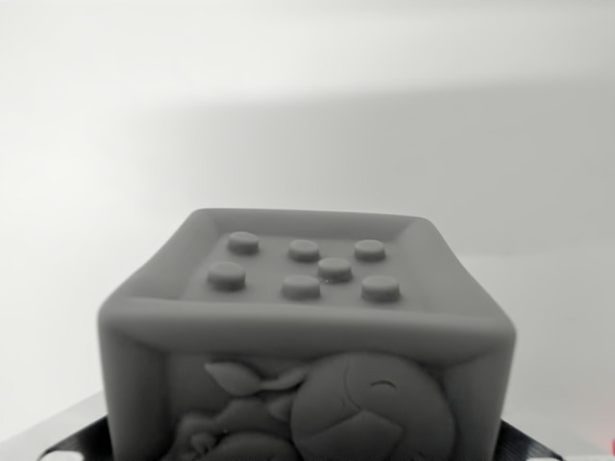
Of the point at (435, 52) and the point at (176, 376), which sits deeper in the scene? point at (435, 52)
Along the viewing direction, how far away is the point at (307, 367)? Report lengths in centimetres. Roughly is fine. 7
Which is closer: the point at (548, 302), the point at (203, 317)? point at (203, 317)
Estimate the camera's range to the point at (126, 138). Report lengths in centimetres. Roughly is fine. 19
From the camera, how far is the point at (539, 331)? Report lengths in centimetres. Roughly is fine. 21
